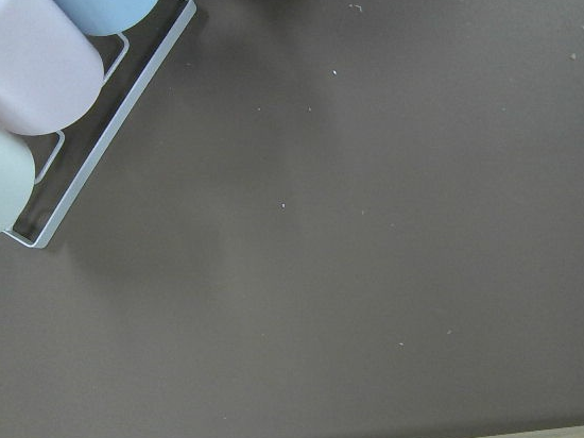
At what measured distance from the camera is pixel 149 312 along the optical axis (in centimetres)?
37.6

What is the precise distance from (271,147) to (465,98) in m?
0.154

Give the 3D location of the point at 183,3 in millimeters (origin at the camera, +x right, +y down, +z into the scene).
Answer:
(-86, -171, 400)

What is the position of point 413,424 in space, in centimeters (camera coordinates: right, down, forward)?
(8.8, 14.9, 35.2)

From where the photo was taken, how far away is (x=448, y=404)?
353 mm

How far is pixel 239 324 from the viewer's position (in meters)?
0.370

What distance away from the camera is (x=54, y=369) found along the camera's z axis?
37.6 cm

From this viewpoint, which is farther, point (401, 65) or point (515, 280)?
point (401, 65)

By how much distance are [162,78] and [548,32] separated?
0.303 metres

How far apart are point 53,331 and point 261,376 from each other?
0.164 m

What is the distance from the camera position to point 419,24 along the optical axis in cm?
38.9

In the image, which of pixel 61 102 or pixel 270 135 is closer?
pixel 61 102

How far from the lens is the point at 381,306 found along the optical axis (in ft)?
1.197

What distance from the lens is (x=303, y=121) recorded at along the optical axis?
1.266 feet

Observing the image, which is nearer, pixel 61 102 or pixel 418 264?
pixel 61 102

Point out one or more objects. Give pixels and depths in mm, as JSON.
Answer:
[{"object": "cup rack", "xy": [80, 136], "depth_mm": 393}]

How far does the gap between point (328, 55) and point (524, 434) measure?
0.314 meters

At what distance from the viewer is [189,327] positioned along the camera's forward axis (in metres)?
0.373
